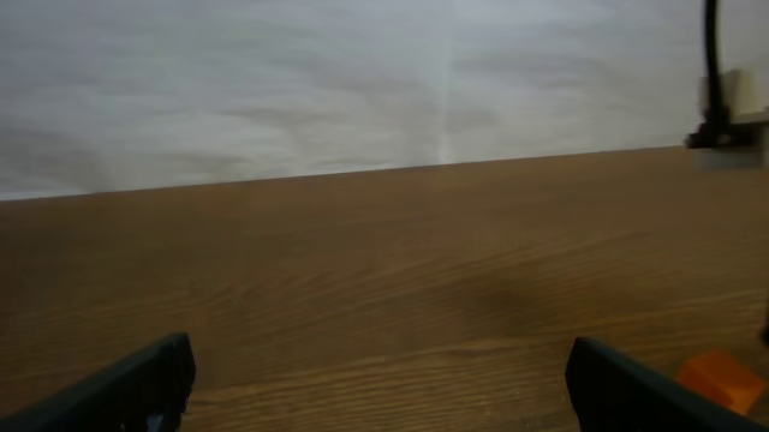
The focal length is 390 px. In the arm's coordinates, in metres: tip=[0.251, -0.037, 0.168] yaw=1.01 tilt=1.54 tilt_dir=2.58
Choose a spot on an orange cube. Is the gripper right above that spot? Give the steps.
Orange cube: pixel (721, 378)
Where the gripper would land: below the picture
Error right in the picture ~ 0.192 m
Error up in the picture ~ 0.096 m
Picture right, in the arm's axes = (cos(yaw), sin(yaw)) = (cos(1.01), sin(1.01)) = (0.532, 0.847)
Picture up, in the arm's axes = (-sin(yaw), cos(yaw)) = (-0.847, 0.532)
Move = error right * picture right + error up * picture up = 0.192 * (0.532, 0.847) + 0.096 * (-0.847, 0.532) = (0.021, 0.214) m
Goal = tip + move = (0.251, -0.037) + (0.021, 0.214) = (0.272, 0.177) m
Distance to move = sqrt(0.021**2 + 0.214**2) = 0.215 m
Lined up (within 0.02 m)? 0.215 >= 0.02, so no
